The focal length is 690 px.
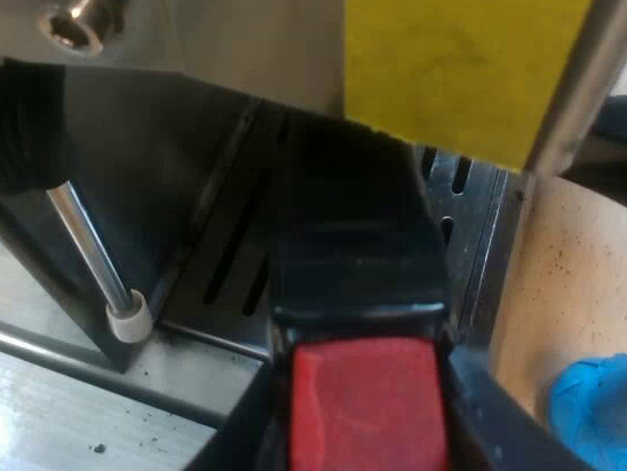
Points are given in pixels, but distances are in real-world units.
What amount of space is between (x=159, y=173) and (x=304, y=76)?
15.6 cm

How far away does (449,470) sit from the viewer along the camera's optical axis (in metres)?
0.09

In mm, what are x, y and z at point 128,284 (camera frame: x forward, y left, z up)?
(236, 62, -17)

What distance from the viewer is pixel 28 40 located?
104 millimetres

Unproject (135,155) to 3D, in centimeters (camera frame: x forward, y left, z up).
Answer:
(21.7, 5.5, 2.5)

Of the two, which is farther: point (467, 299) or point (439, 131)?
point (467, 299)

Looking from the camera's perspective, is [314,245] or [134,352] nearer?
[314,245]

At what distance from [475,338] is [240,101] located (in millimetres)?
139

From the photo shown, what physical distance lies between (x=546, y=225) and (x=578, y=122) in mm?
277

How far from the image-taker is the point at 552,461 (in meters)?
0.08

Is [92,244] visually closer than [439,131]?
No

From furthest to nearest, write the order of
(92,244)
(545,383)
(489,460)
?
(545,383), (92,244), (489,460)

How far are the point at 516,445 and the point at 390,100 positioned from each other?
0.04m

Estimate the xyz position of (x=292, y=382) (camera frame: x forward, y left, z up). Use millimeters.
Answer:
(93, 3, -20)

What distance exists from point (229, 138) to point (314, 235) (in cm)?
20.4

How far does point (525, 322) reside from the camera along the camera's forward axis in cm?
32.2

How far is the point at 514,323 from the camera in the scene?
32.2cm

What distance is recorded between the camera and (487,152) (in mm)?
90

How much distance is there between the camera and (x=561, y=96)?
0.263ft

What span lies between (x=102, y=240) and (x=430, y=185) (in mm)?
147

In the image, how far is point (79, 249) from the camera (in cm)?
19.2

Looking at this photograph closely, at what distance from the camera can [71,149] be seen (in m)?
0.16

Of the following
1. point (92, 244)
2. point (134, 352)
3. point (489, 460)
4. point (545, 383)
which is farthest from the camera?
point (545, 383)
